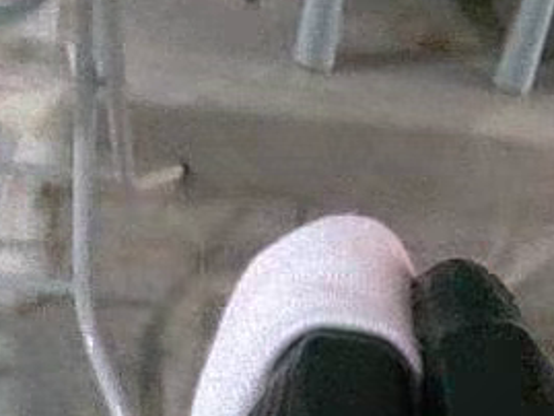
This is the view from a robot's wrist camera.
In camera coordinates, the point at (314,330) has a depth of 0.076 meters.
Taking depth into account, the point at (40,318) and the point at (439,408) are 1.034 meters apart.
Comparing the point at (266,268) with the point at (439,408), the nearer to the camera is the point at (439,408).
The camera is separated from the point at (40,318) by 1.049 meters.
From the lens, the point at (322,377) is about 0.069 meters away.
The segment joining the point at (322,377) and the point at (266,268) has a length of 0.031 meters.
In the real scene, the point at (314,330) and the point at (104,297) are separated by 1.037 meters, point to point.
